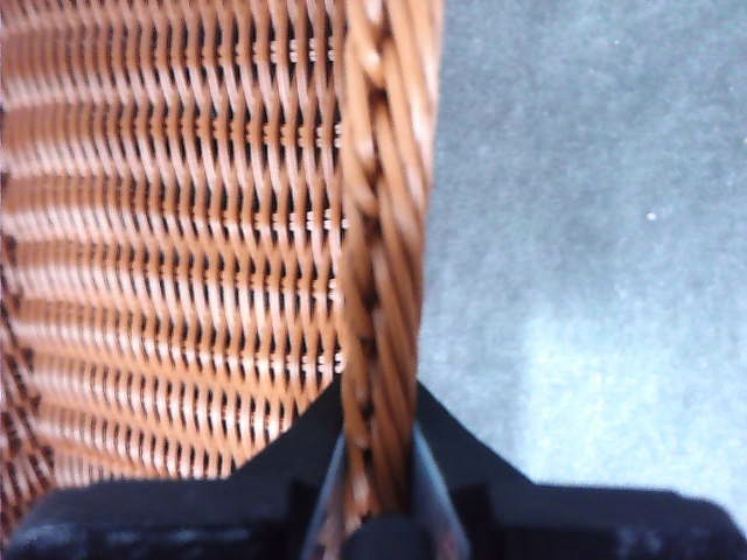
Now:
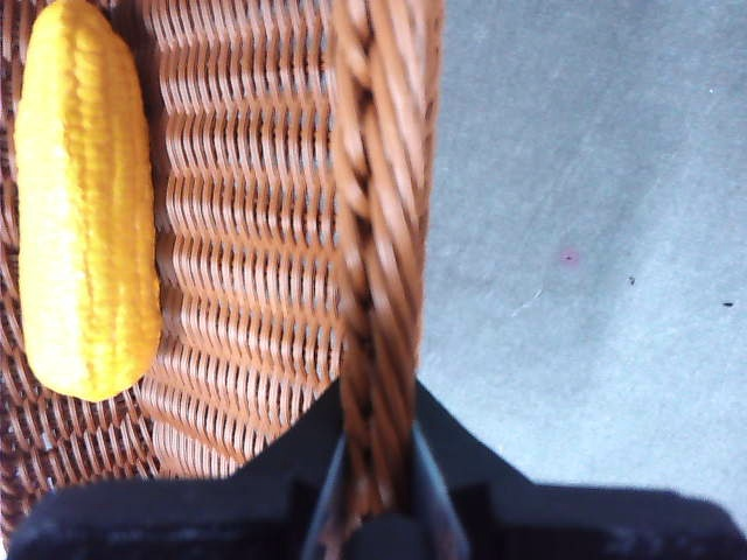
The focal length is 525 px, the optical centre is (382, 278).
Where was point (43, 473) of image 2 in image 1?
out of view
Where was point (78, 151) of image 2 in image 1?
out of view
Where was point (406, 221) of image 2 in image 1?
moved
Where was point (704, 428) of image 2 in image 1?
out of view
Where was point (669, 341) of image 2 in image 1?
out of view
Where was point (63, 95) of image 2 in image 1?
out of view
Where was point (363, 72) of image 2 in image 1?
moved
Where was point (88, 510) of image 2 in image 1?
on the gripper
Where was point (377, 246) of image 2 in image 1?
moved
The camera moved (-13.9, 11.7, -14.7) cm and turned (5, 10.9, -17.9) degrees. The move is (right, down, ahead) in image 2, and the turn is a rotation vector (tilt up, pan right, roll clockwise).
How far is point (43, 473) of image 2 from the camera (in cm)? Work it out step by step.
In image 1: out of view, so can't triangulate
Estimated depth ≈ 22.4 cm
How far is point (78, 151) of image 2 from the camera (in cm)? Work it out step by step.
In image 1: out of view, so can't triangulate
Estimated depth ≈ 17.9 cm
